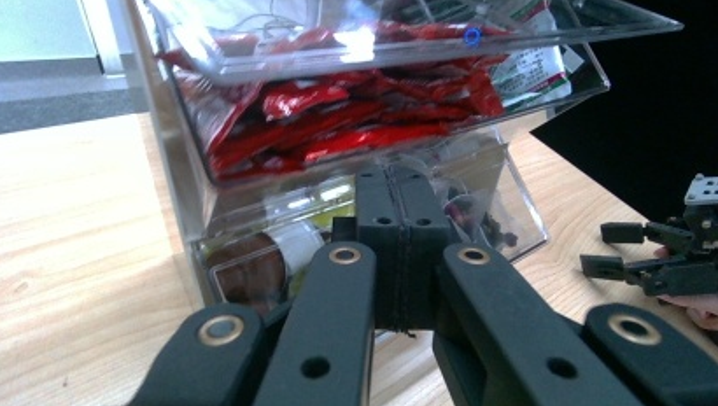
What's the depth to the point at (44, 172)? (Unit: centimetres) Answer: 36.9 cm
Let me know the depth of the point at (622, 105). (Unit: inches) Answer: 47.1 in
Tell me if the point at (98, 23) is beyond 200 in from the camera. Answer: no
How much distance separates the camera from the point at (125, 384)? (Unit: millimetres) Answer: 257 mm
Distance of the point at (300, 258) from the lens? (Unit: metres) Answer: 0.256 m
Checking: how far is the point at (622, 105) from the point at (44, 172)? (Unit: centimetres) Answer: 144.3 cm
